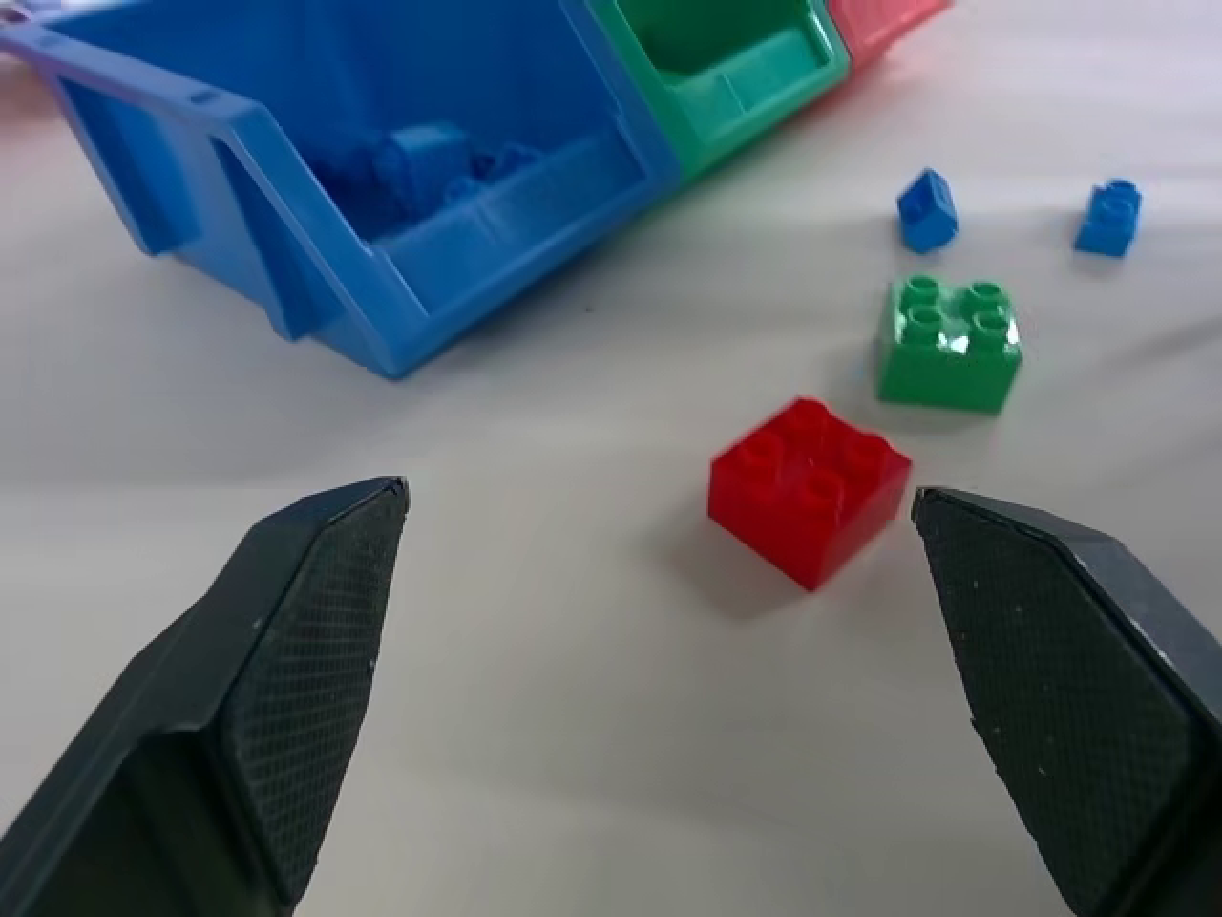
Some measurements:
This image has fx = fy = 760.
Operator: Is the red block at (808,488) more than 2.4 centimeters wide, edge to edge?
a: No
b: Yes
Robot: b
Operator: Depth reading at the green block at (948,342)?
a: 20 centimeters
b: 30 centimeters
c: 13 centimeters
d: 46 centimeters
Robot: a
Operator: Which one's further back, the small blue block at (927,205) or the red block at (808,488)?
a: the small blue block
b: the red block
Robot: a
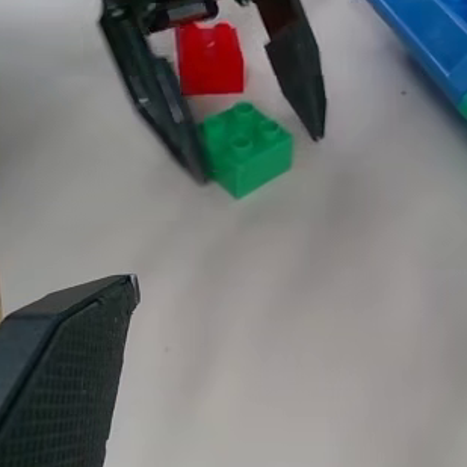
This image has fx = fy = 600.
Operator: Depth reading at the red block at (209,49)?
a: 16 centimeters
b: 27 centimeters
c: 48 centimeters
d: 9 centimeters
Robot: b
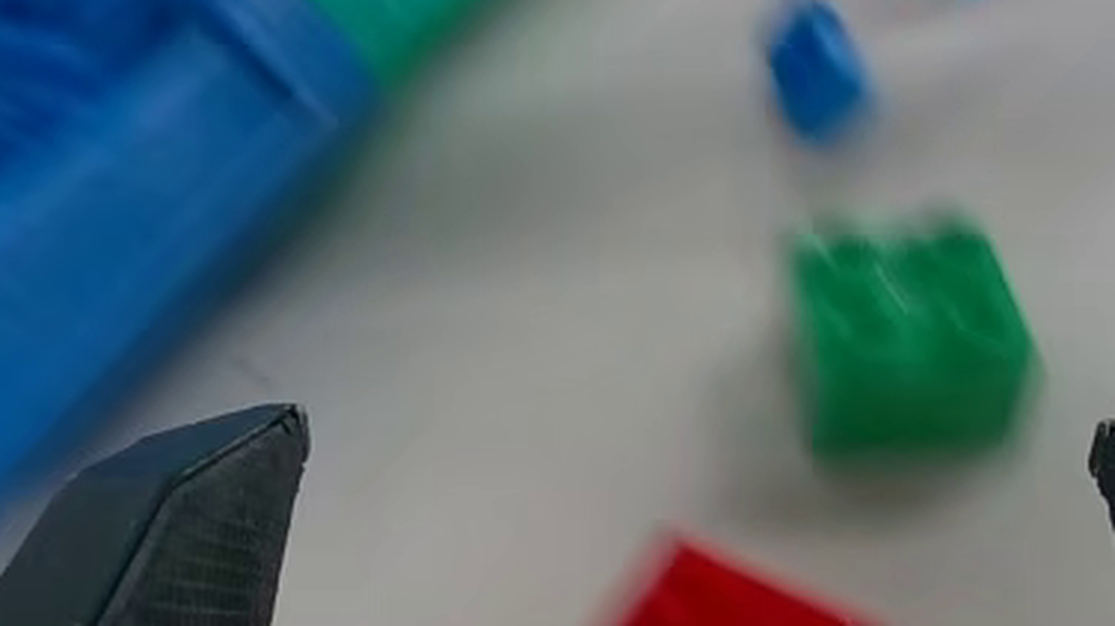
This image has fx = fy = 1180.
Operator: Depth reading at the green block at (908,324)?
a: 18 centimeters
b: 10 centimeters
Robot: a
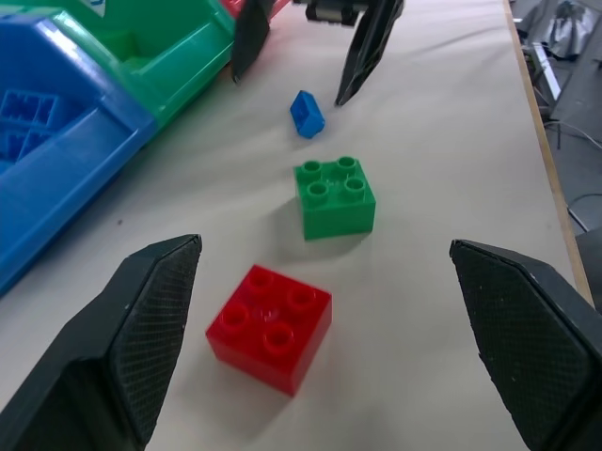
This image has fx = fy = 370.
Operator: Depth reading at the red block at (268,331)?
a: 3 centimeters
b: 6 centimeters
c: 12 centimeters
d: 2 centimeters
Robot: c
